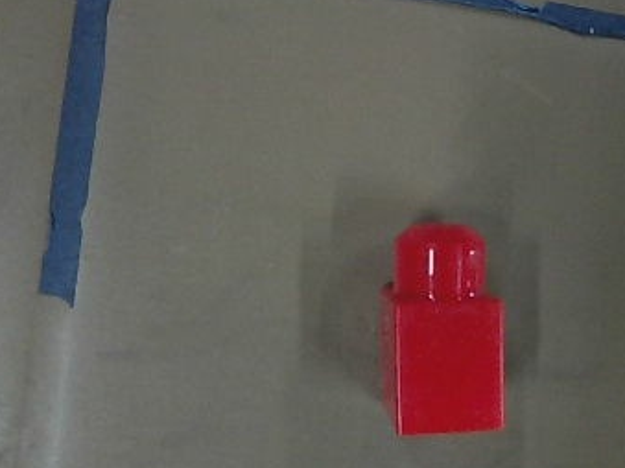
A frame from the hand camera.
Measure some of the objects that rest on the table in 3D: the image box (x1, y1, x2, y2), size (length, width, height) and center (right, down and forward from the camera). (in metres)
red plastic block: [382, 223, 503, 435]; [0.056, 0.032, 0.033]; [0.035, 0.025, 0.248] m

